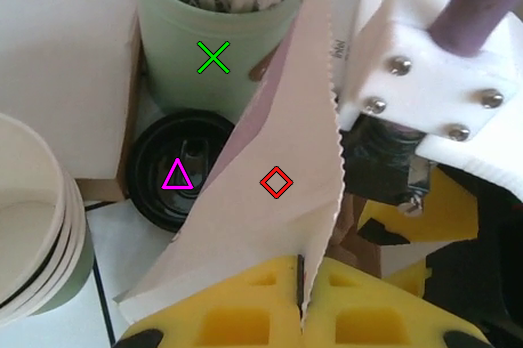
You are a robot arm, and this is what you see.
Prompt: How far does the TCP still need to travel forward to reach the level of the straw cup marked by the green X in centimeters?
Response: 20.1

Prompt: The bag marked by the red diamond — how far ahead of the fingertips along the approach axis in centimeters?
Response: 1.2

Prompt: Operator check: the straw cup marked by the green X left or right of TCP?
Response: left

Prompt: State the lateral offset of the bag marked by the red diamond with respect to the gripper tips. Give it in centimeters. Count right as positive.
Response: -0.6

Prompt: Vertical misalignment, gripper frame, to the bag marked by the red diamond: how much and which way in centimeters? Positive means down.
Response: -1.6

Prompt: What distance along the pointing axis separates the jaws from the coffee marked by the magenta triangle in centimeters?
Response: 21.3

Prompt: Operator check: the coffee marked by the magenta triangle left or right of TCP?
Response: left

